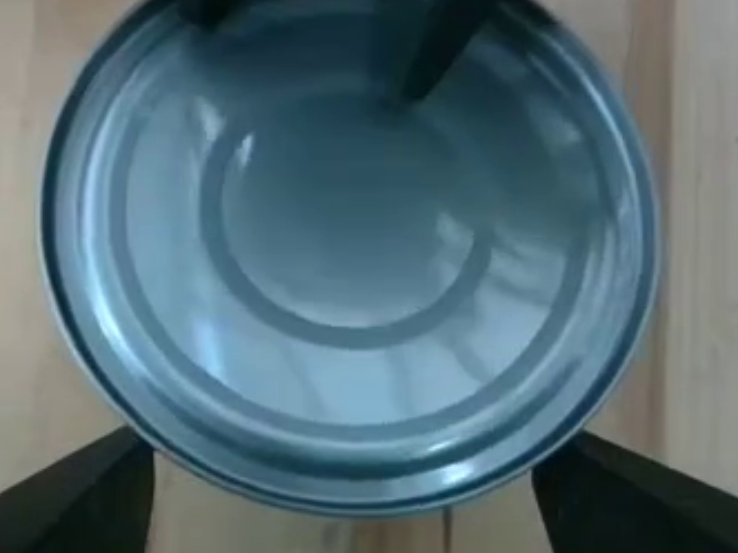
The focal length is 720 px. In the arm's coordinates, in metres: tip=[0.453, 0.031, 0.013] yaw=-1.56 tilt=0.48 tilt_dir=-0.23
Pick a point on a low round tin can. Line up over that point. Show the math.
Low round tin can: at (350, 265)
Spot straight below the gripper: (350, 449)
Offset right in the image ≈ -0.002 m
Offset up in the image ≈ 0.027 m
Image right, in the arm's axes = (cos(yaw), sin(yaw)) = (cos(-1.56), sin(-1.56)) = (0.011, -1.000)
Image up, in the arm's axes = (-sin(yaw), cos(yaw)) = (1.000, 0.011)
Move = offset right × image right + offset up × image up = -0.002 × (0.011, -1.000) + 0.027 × (1.000, 0.011) = (0.027, 0.002) m
New position = tip + move = (0.453, 0.031) + (0.027, 0.002) = (0.480, 0.033) m
Length of the move = √(0.027² + 0.002²) = 0.027 m
Already lined up (within 0.02 m)? 0.027 ≥ 0.02, so no
